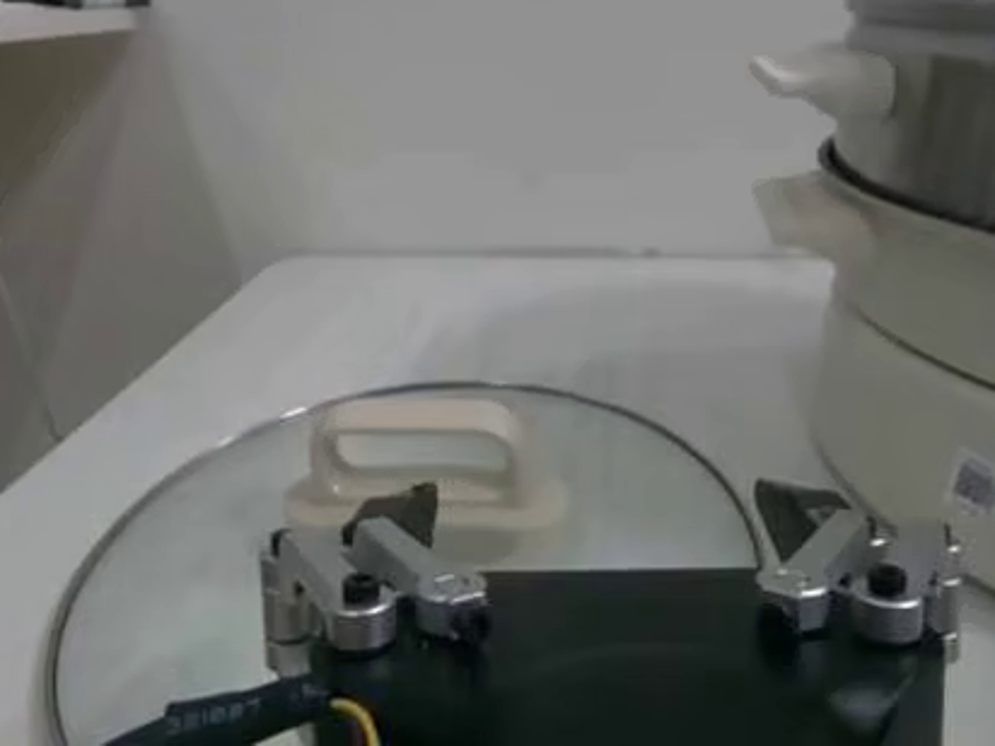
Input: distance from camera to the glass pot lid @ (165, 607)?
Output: Roughly 31.3 cm.
